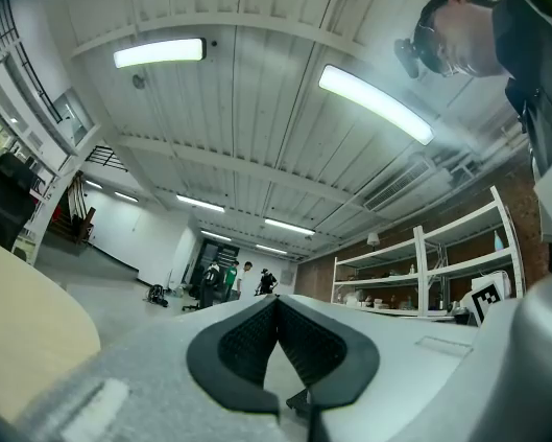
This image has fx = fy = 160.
> Note to self: check how much farther point column 261, row 263 is from the camera than point column 212, row 132. Answer in a sentence.
Depth difference is 3.28 m.
> Note to self: check how much farther point column 350, row 253 is from the camera than point column 331, row 90. Answer in a sentence.
Depth difference is 3.01 m.
> Note to self: check how much farther point column 190, row 131 is from the camera than point column 394, row 150. Answer in a sentence.
Depth difference is 0.39 m.
> Judging from the image, how far is point column 190, row 131 from point column 350, row 253? Tell me briefly.
About 4.48 m.
> Need depth of point column 168, row 266 from the camera. Tell me briefly.
About 4.10 m from the camera.
